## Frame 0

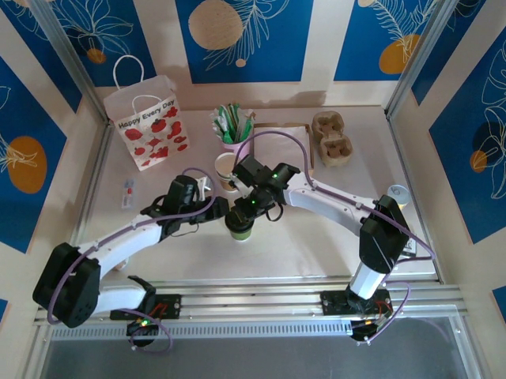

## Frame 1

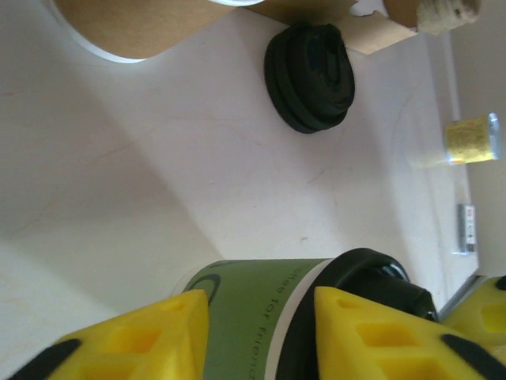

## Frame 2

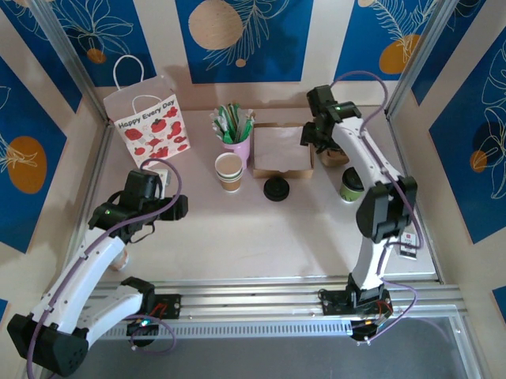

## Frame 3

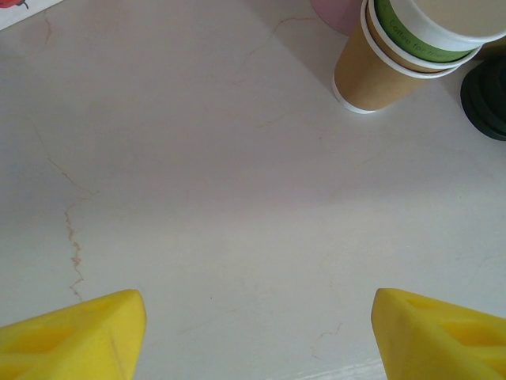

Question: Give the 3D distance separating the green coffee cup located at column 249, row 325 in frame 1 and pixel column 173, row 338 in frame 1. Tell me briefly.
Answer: Straight line: 2.4 inches.

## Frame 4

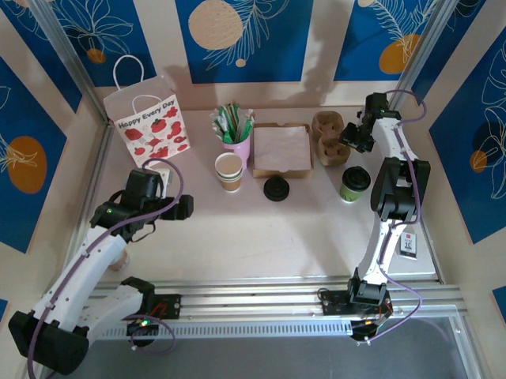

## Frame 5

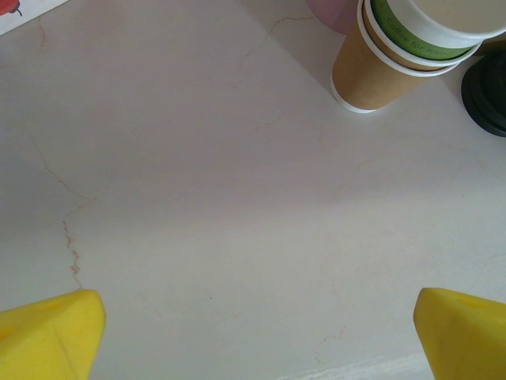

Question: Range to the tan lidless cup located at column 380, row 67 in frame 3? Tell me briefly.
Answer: Its depth is about 8.9 inches.

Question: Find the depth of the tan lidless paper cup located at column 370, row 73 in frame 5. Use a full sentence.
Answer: The camera is 9.2 inches from the tan lidless paper cup located at column 370, row 73 in frame 5.

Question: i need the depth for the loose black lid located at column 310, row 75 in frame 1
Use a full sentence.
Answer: The camera is 9.1 inches from the loose black lid located at column 310, row 75 in frame 1.

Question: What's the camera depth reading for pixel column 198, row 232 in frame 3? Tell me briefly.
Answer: Roughly 10.5 inches from the viewpoint.

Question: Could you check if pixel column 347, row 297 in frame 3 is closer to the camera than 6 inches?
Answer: No.

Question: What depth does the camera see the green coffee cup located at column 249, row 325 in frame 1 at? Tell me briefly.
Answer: It's about 4.7 inches away.

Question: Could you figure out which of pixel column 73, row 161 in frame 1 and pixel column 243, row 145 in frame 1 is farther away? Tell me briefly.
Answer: I'd go with pixel column 243, row 145 in frame 1.

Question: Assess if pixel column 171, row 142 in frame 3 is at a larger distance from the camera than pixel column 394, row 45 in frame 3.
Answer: Yes.

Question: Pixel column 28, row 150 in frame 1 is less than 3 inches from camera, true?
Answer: No.

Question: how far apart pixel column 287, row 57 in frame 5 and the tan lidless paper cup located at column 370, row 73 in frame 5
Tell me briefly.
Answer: About 3.9 inches, straight-line.

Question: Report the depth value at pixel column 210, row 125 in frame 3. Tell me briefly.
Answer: Roughly 11.2 inches from the viewpoint.

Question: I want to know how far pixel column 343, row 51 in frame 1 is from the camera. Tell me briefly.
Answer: The depth is 10.4 inches.

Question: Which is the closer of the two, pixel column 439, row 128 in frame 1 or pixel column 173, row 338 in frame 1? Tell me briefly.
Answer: I'd say pixel column 173, row 338 in frame 1.

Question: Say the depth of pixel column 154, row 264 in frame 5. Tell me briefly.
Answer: Pixel column 154, row 264 in frame 5 sits about 10.0 inches away.

